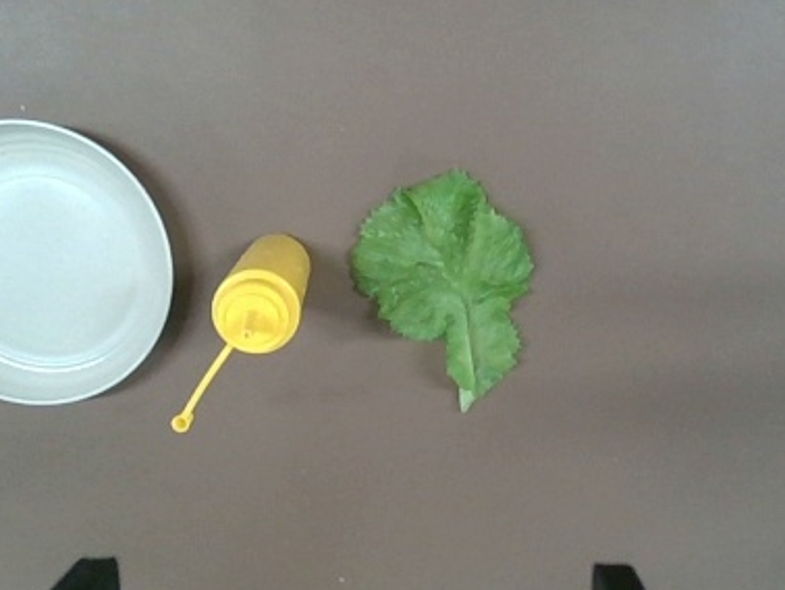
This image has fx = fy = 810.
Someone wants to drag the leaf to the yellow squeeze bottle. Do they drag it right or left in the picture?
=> Left.
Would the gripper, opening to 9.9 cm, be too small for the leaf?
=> Yes.
